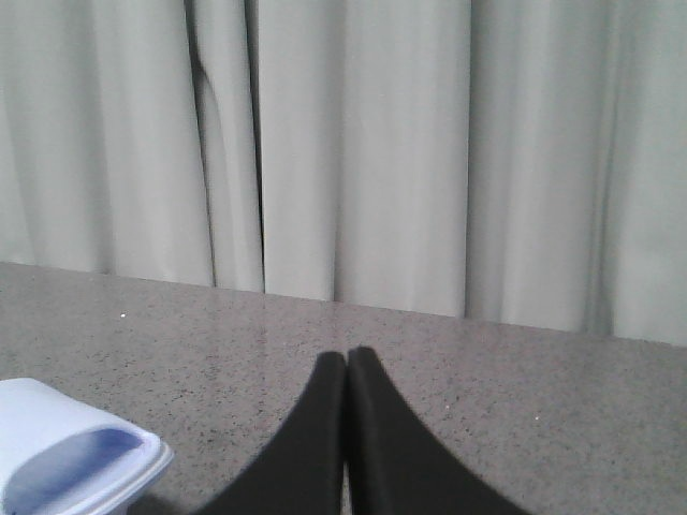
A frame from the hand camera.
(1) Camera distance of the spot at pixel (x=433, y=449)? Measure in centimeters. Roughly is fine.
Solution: ~8cm
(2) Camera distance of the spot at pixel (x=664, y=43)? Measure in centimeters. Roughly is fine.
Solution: ~54cm
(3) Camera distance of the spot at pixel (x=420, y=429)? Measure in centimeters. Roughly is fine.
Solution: ~8cm
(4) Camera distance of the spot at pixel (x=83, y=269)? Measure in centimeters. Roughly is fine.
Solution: ~78cm
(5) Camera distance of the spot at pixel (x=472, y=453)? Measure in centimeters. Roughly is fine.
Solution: ~40cm
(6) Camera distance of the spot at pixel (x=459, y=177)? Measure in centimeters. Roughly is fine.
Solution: ~61cm
